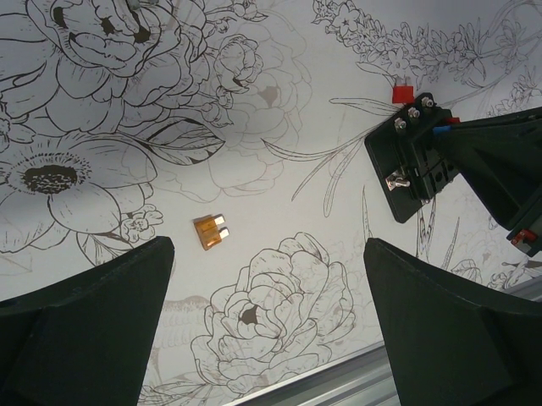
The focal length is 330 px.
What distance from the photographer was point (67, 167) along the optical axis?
0.169 m

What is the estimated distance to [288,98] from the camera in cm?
21.2

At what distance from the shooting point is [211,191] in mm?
206

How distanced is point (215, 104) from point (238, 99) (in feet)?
0.048

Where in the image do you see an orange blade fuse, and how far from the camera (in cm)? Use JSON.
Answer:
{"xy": [212, 231], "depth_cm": 20.9}

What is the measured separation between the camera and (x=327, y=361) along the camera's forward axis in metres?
0.292

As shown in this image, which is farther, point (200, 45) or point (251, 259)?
point (251, 259)

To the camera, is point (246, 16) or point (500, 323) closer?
point (500, 323)

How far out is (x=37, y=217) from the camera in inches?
6.65

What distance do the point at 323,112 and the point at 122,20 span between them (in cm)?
13.0

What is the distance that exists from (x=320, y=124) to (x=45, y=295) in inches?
7.41

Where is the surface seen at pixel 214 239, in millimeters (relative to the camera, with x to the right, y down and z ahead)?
(-36, 23, 212)

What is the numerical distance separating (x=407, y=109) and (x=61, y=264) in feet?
0.826

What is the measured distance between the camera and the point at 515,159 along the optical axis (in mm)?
191

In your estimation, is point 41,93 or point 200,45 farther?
point 200,45

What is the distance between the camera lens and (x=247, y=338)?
247 mm

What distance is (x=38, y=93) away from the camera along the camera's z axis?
0.512ft

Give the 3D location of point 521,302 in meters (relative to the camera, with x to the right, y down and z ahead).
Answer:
(0.057, 0.023, 0.075)
